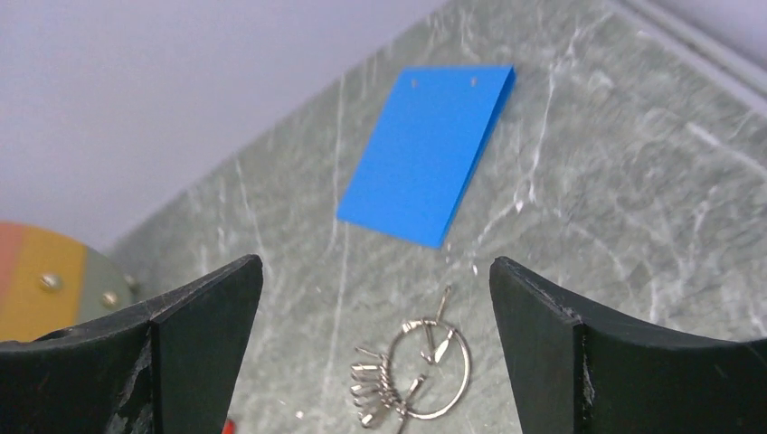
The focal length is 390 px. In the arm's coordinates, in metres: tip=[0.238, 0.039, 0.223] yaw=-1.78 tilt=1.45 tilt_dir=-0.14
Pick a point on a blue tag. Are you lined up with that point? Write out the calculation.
Blue tag: pixel (443, 108)
Spot straight below the gripper: (524, 367)
Offset right in the picture ~ -0.041 m
Offset up in the picture ~ 0.298 m
Picture right, in the arm's axes = (cos(yaw), sin(yaw)) = (cos(-1.78), sin(-1.78)) = (-0.208, -0.978)
Picture up, in the arm's axes = (-sin(yaw), cos(yaw)) = (0.978, -0.208)
Move = offset right * picture right + offset up * picture up = -0.041 * (-0.208, -0.978) + 0.298 * (0.978, -0.208) = (0.300, -0.022) m
New position = tip + move = (0.238, 0.039) + (0.300, -0.022) = (0.538, 0.017) m
Distance to move = sqrt(0.300**2 + (-0.022)**2) = 0.301 m
Lined up (within 0.02 m)? 0.301 >= 0.02, so no
